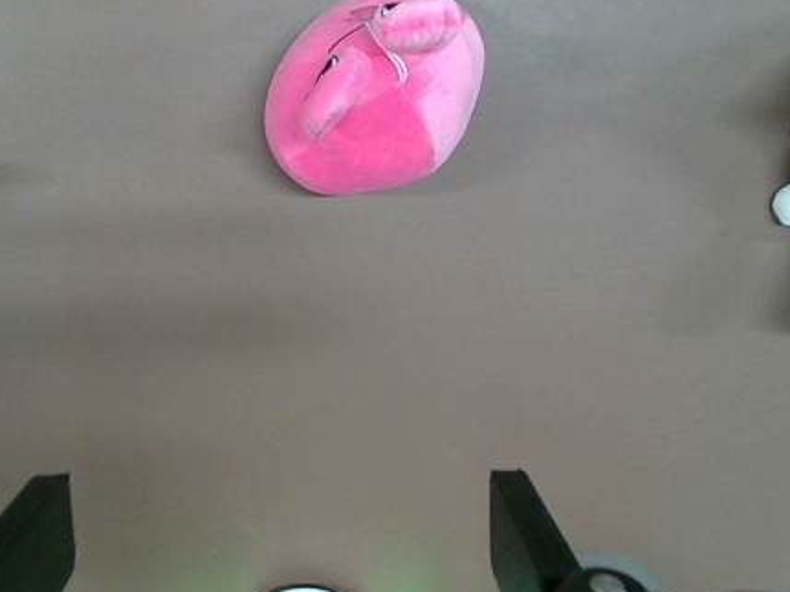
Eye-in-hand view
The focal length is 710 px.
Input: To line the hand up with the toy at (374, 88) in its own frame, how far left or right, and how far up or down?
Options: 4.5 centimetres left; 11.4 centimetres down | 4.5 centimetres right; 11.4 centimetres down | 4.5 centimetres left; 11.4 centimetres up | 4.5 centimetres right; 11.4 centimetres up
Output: 4.5 centimetres right; 11.4 centimetres up
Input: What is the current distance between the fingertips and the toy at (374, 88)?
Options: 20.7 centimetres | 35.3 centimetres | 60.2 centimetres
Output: 35.3 centimetres
